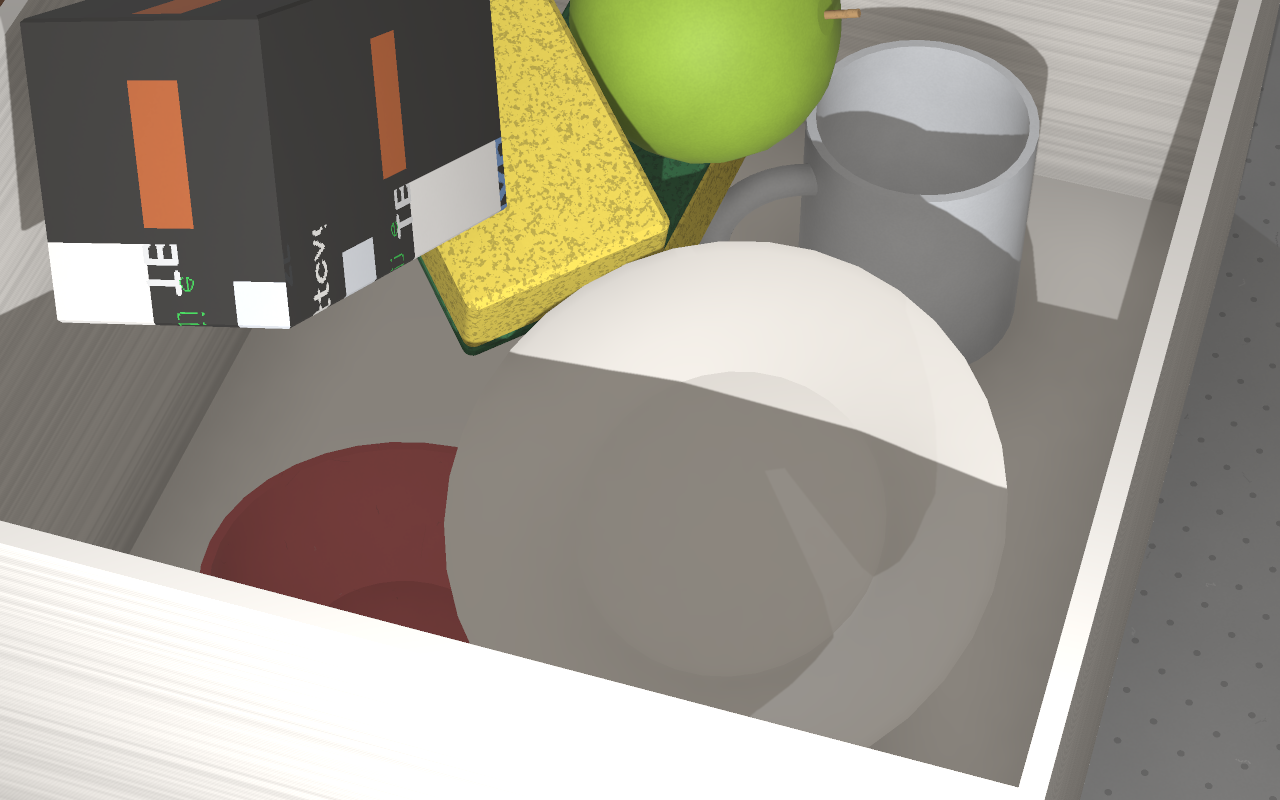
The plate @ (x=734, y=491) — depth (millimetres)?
Somewhere near 802 millimetres.
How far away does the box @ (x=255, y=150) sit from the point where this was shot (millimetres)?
It's about 679 millimetres away.
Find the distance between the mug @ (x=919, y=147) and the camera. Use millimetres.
It's about 965 millimetres away.
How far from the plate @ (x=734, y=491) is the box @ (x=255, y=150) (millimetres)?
Straight line: 187 millimetres.
